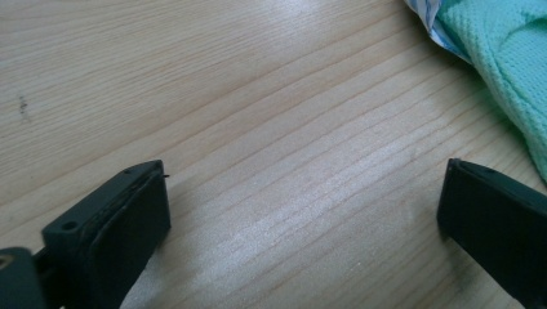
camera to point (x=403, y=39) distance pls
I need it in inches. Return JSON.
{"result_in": 5.2}
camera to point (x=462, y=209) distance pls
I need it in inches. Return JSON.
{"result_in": 3.0}
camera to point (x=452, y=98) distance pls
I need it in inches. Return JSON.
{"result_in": 4.6}
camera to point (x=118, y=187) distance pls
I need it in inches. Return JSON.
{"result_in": 2.7}
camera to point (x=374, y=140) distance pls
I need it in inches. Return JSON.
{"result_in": 4.3}
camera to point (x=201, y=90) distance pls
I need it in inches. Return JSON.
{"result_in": 4.7}
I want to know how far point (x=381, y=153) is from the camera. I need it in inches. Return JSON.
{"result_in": 4.2}
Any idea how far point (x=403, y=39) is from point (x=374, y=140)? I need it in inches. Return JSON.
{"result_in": 2.4}
